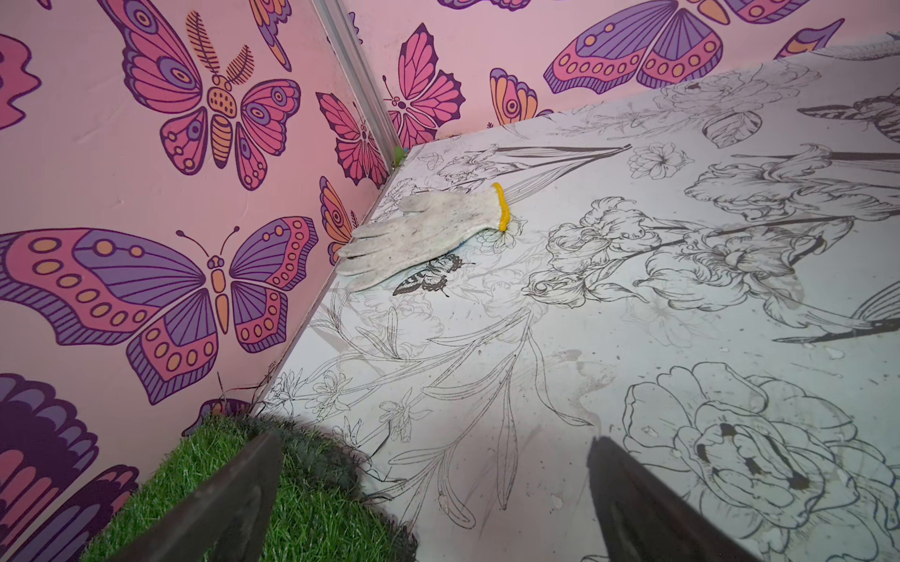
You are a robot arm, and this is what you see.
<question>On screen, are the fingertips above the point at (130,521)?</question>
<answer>Yes.</answer>
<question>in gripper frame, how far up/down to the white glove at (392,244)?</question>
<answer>You'd move 5.7 centimeters down.</answer>
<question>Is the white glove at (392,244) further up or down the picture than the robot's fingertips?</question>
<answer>The white glove at (392,244) is further up in the picture.</answer>
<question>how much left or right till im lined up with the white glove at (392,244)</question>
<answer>About 4.6 centimeters left.</answer>
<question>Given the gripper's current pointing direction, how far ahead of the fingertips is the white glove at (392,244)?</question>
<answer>Close to 30.8 centimeters.</answer>
